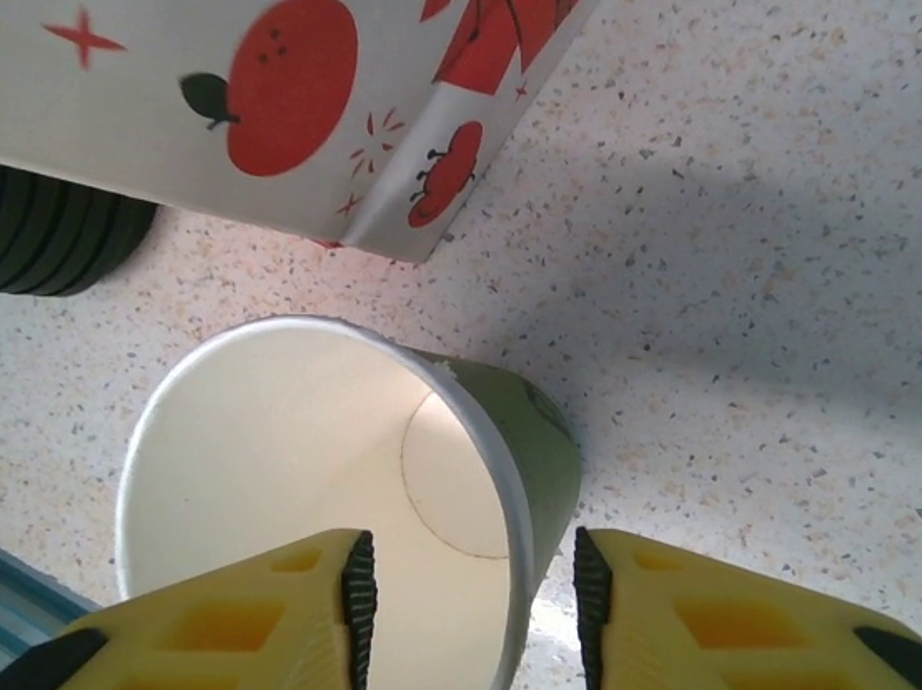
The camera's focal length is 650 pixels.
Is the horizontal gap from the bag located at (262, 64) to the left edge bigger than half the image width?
No.

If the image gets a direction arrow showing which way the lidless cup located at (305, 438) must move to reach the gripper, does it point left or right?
Right.

